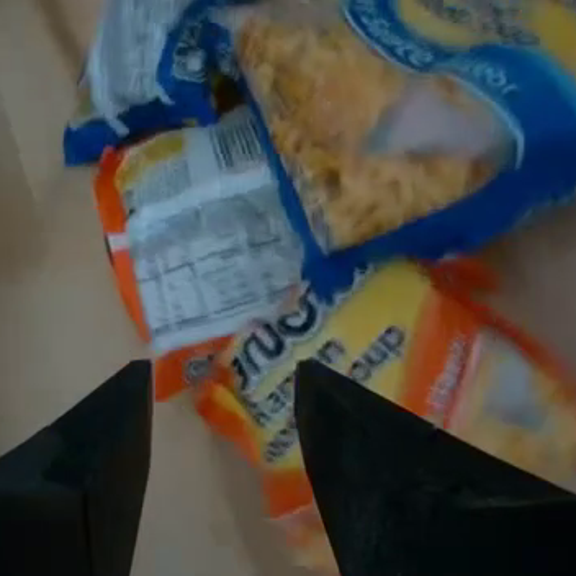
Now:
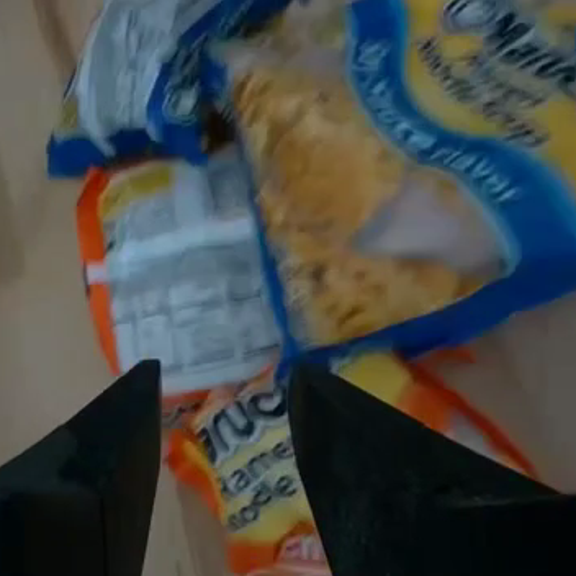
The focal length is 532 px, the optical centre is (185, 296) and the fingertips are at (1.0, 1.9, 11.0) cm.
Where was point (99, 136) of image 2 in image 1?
[112, 115]
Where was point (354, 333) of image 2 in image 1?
[373, 230]
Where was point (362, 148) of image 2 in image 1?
[364, 66]
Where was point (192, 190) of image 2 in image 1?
[204, 150]
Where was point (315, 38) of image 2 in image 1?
out of view
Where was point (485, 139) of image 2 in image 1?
[483, 46]
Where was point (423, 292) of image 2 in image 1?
[436, 183]
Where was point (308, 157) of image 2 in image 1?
[313, 81]
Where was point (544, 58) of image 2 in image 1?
out of view
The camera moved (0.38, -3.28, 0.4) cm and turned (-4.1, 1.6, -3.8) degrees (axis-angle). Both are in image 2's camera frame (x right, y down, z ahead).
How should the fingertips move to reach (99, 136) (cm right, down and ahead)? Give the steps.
Match in image 1: (112, 115)
Lens distortion: small
Without the rotation = (112, 115) rotated by (4.1, -1.6, 3.8) degrees = (108, 65)
Parallax in y = 65 - 136 = -71 px
Pixels from centre = 65 - 296 = -231 px
Depth = (focal length * move down - pixels from centre * move ahead) / parallax = (532 * (-3.28) - (-231) * 0.4) / (-71) = (-1744.96 - (-92.4)) / (-71) = -1652.56 / (-71) = 23.3 cm
Right of the camera = (x - centre x) * depth / focal length = (99 - 185) * 23.3 / 532 = -3.8 cm
Down from the camera = (y - centre y) * depth / focal length = (136 - 296) * 23.3 / 532 = -7.0 cm
From the fingertips = (right, down, depth) - fingertips = (-3.8, -7.0, 23.3) - (1.0, 1.9, 11.0) = (-4.8, -8.9, 12.3) cm
Between the fingers? no
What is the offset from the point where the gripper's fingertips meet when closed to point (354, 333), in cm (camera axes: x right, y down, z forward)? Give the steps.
Match in image 1: (373, 230)
Lens distortion: small
Without the rotation = (373, 230) rotated by (4.1, -1.6, 3.8) degrees = (364, 204)
Parallax in y = 204 - 333 = -129 px
Pixels from centre = 204 - 296 = -92 px
Depth = (focal length * move down - pixels from centre * move ahead) / parallax = (532 * (-3.28) - (-92) * 0.4) / (-129) = (-1744.96 - (-36.8)) / (-129) = -1708.16 / (-129) = 13.2 cm
Right of the camera = (x - centre x) * depth / focal length = (354 - 185) * 13.2 / 532 = 4.2 cm
Down from the camera = (y - centre y) * depth / focal length = (333 - 296) * 13.2 / 532 = 0.9 cm
From the fingertips = (right, down, depth) - fingertips = (4.2, 0.9, 13.2) - (1.0, 1.9, 11.0) = (3.2, -1.0, 2.2) cm
Between the fingers? no
